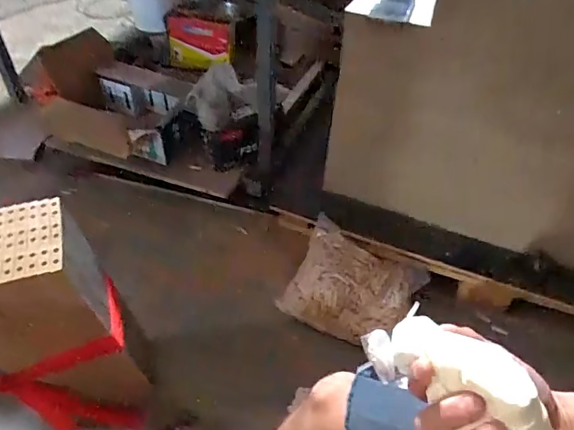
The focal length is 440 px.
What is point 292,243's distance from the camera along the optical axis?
1.200 m

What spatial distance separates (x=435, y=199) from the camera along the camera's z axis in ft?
3.007

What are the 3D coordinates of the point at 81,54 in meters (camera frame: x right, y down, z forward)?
(-0.590, -0.460, 1.258)

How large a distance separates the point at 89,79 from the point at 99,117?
0.423 feet

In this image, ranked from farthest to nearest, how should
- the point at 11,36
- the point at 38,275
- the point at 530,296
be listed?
the point at 11,36 > the point at 530,296 > the point at 38,275

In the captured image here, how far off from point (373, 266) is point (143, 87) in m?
0.855

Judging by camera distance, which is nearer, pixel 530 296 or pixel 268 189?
pixel 530 296

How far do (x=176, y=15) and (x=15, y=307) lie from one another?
3.504 ft

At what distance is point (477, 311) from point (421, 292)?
0.466 ft

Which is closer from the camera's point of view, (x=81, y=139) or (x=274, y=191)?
(x=274, y=191)

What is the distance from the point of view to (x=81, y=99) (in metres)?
1.349

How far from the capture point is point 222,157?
4.094ft

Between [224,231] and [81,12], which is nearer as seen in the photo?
[224,231]

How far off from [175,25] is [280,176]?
0.637 metres

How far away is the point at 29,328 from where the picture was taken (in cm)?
63.3

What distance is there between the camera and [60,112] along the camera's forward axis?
1.388 metres

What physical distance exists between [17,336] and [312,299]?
63.7 centimetres

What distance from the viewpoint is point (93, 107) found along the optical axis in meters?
1.366

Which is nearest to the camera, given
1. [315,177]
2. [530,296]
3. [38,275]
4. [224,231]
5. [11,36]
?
[38,275]

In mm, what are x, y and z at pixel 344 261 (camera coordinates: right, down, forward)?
(143, 115, 1095)

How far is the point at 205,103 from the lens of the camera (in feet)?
3.676

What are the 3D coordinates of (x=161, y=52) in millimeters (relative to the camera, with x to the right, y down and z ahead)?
(-479, -617, 1672)

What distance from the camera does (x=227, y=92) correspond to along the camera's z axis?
1079 millimetres
